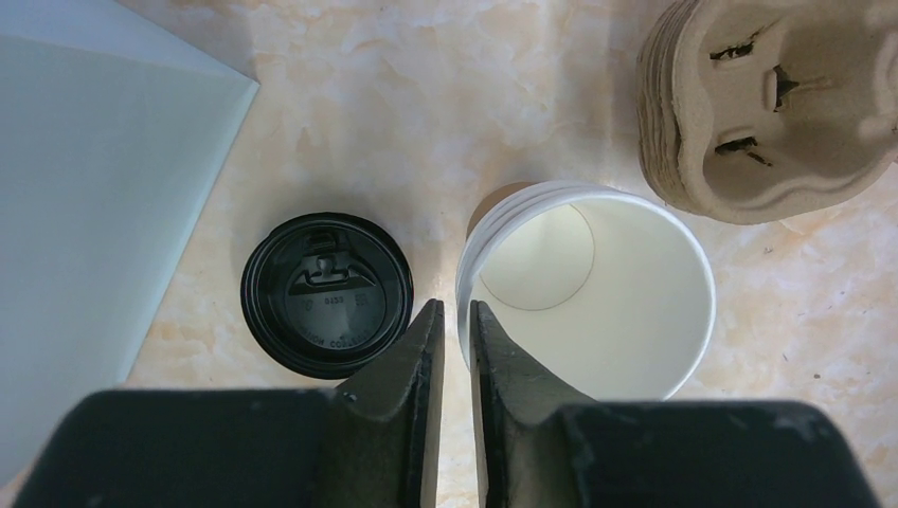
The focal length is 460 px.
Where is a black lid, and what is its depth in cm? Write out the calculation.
Position in the image: (325, 286)
Opposite edges: (259, 342), (394, 241)
Size in pixels = sqrt((394 - 259)**2 + (342 - 241)**2) = 169 px
Real size ~ 9.5 cm
Depth = focal length * real size / size in pixels = 460 * 9.5 / 169 = 25.9 cm
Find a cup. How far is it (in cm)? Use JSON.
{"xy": [593, 333], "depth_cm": 19.5}
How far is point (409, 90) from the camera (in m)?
0.253
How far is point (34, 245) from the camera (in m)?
0.143
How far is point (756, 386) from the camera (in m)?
0.322
